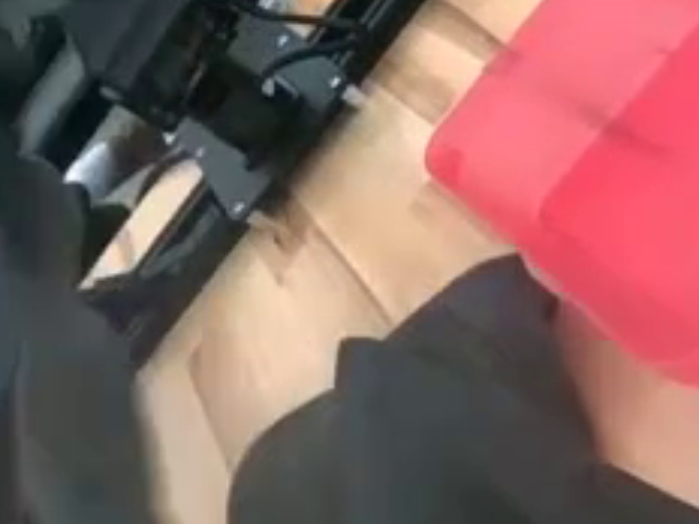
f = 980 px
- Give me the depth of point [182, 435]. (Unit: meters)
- Around 0.653 m.
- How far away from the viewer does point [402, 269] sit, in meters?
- Around 0.568 m.
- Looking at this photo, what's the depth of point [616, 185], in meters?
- Around 0.488 m.
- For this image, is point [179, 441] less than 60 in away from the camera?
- Yep.
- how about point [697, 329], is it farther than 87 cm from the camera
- Nope.
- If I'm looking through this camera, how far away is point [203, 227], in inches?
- Around 28.3 in.
